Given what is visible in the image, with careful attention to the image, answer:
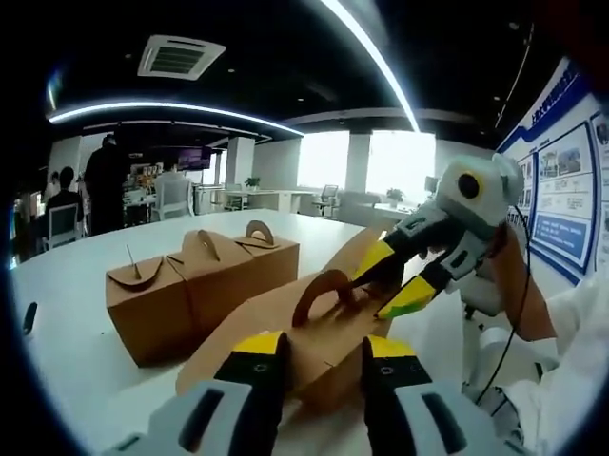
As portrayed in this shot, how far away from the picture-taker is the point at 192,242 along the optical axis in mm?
215

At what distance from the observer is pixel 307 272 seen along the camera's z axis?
418 mm

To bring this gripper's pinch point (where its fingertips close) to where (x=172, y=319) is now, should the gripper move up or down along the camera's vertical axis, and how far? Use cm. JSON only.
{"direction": "down", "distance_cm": 2.8}

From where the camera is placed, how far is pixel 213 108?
2.71 metres

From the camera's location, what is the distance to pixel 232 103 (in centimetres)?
293.1

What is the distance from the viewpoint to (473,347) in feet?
3.00

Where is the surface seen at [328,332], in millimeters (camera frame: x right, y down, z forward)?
(6, 59, 125)

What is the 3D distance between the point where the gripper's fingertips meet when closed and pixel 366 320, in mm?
41

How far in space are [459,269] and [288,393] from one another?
16.0 centimetres

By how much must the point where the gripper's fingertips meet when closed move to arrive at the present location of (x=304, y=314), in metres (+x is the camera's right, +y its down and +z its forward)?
(-0.008, -0.001, 0.011)

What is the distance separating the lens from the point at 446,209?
177 millimetres

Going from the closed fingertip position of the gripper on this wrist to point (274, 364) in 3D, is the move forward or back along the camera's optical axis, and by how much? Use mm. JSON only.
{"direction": "back", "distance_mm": 44}

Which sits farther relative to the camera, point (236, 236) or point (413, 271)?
point (236, 236)

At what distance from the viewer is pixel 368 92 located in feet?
8.86

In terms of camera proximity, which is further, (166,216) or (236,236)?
(166,216)

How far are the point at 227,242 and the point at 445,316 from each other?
0.36m

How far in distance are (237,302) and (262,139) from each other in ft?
20.96

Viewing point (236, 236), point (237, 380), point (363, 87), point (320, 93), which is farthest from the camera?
point (320, 93)

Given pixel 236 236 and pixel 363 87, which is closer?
pixel 236 236

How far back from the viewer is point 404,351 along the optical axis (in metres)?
0.09

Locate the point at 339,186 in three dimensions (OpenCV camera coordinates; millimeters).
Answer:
(482, -1430, 4800)

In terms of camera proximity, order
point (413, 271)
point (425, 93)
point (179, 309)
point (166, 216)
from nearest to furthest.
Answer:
point (179, 309) → point (413, 271) → point (166, 216) → point (425, 93)

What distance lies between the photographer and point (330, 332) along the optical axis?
126mm

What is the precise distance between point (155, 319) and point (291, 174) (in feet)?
18.50

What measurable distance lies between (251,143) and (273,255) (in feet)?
20.40

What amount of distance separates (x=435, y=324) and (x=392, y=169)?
14.387 ft

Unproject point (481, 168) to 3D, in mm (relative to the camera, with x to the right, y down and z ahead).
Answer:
(144, -67, 125)
